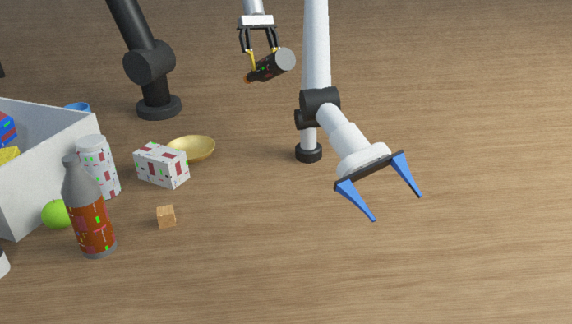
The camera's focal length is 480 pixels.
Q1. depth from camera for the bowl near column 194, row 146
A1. 1.4m

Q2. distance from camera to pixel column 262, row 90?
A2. 1.7m

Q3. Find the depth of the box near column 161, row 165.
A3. 1.2m

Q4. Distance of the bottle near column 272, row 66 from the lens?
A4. 1.2m

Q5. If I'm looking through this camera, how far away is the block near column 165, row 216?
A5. 1.0m

